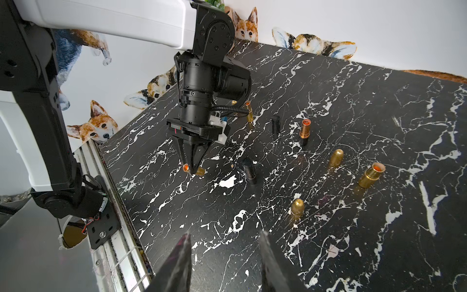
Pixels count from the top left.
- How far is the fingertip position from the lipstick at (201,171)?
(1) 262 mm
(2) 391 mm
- (1)
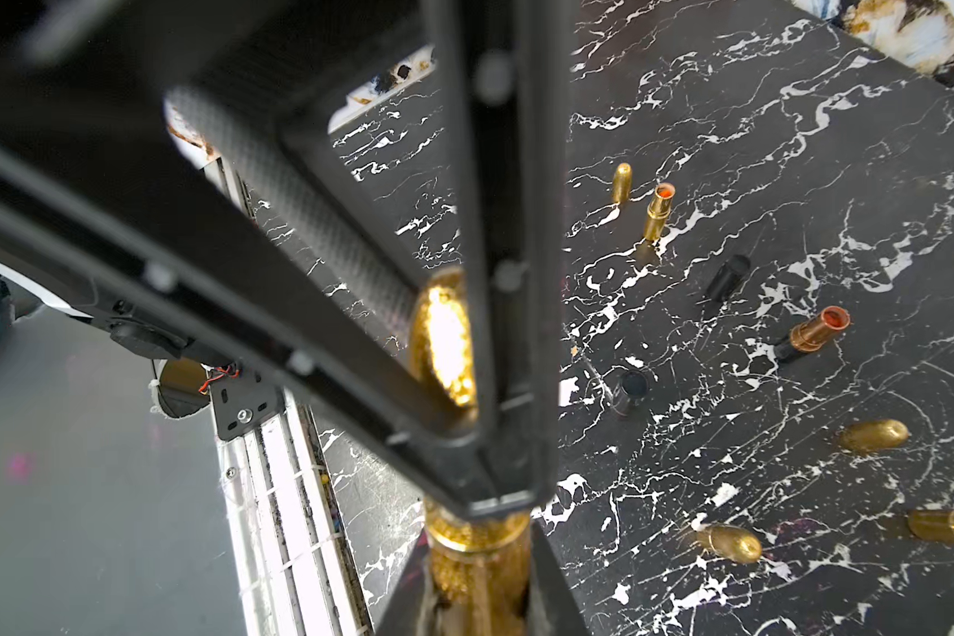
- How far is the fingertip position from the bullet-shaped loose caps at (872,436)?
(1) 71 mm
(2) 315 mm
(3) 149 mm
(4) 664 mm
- (2)
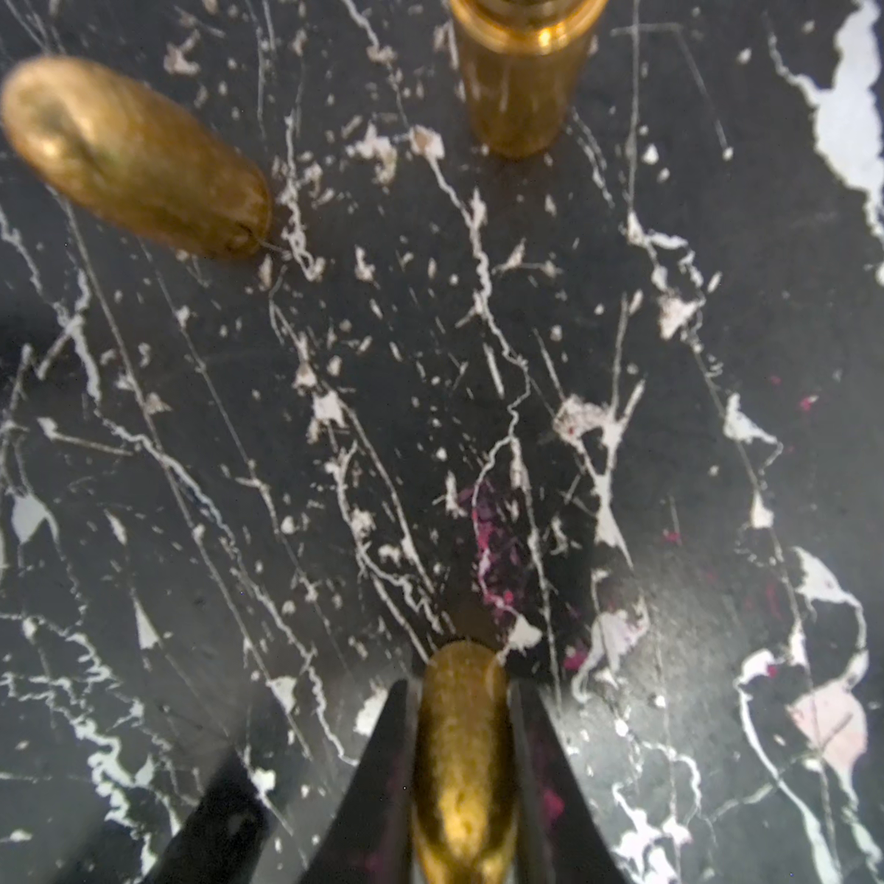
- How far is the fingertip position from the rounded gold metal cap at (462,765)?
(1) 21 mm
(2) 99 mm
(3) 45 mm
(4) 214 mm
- (1)
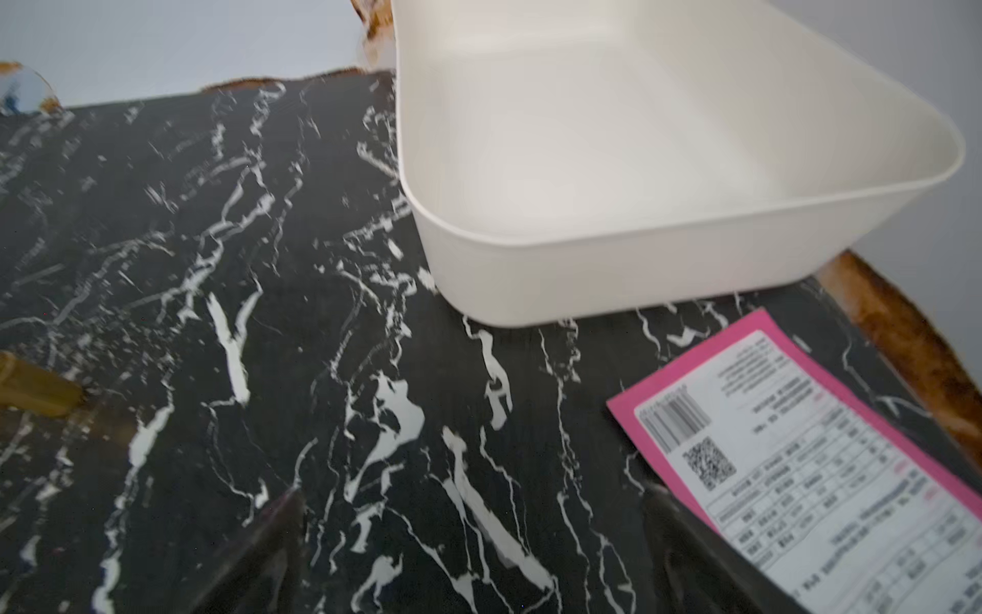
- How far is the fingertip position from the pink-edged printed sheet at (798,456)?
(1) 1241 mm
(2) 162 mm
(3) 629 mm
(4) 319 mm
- (2)
